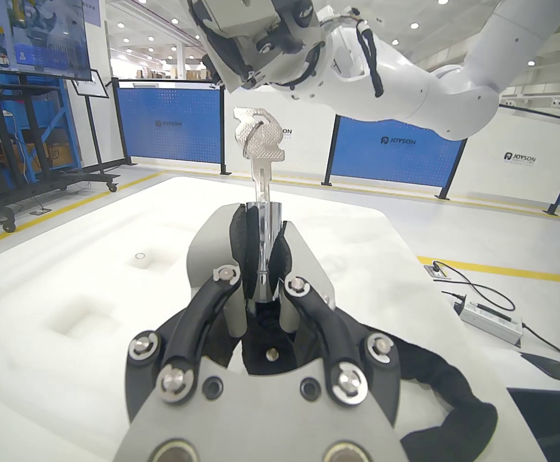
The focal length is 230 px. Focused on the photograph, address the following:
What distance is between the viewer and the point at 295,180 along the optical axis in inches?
121.99

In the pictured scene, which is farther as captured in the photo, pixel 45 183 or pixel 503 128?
pixel 503 128

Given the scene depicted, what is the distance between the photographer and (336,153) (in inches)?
112.67

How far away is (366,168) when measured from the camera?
2.92 meters

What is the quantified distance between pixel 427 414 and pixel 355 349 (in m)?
0.18

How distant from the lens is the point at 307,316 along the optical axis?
81 mm

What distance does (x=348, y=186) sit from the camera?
3.06 m

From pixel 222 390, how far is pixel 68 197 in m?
2.73

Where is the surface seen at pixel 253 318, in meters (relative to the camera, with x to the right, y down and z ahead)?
(-0.013, 0.042, 0.110)

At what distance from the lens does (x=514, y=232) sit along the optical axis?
2.25 meters

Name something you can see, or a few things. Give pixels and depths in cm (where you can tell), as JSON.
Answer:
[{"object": "ring", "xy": [251, 135]}, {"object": "keyhole", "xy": [263, 204], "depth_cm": 12.3}]

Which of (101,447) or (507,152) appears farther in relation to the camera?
(507,152)

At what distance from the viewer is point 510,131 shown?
270.5cm

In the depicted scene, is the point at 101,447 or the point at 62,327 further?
the point at 62,327

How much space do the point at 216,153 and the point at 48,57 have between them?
1.85 meters

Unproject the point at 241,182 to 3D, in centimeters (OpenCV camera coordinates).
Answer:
(-48.5, -60.0, 282.3)

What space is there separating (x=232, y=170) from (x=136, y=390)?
331.2 cm

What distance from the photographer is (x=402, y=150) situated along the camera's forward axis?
2.77 meters
